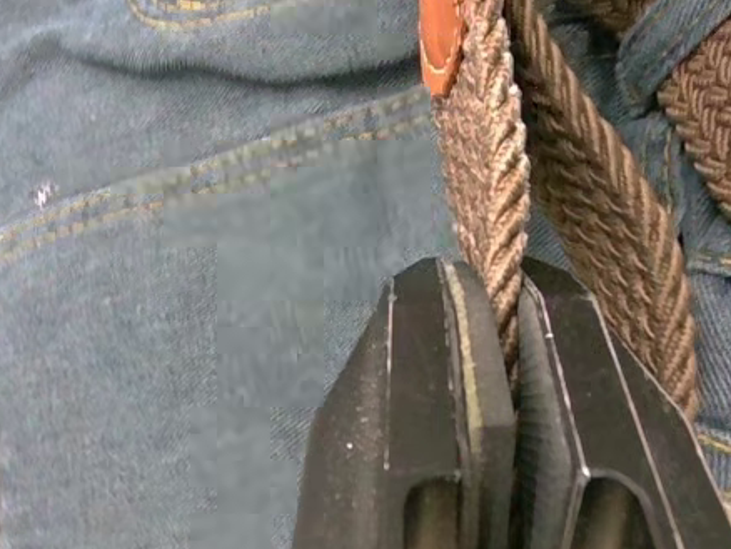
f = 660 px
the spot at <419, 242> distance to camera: 6.1 in
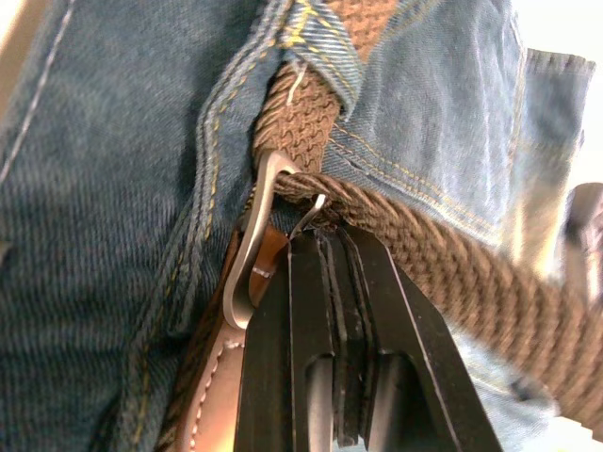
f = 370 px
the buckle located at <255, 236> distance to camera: 3.3 in
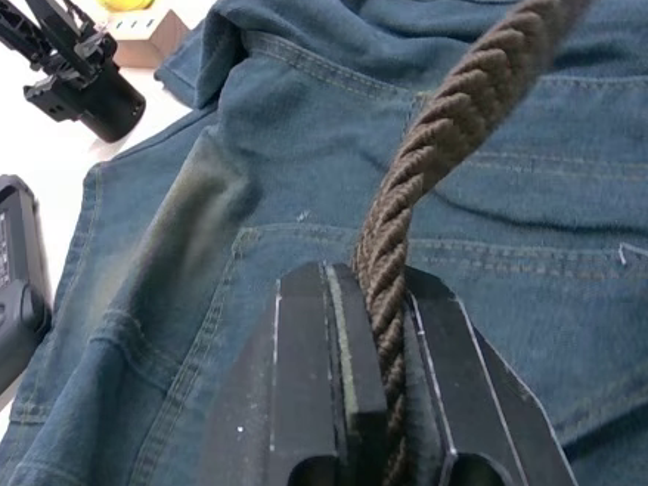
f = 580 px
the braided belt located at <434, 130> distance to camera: 3.2 in
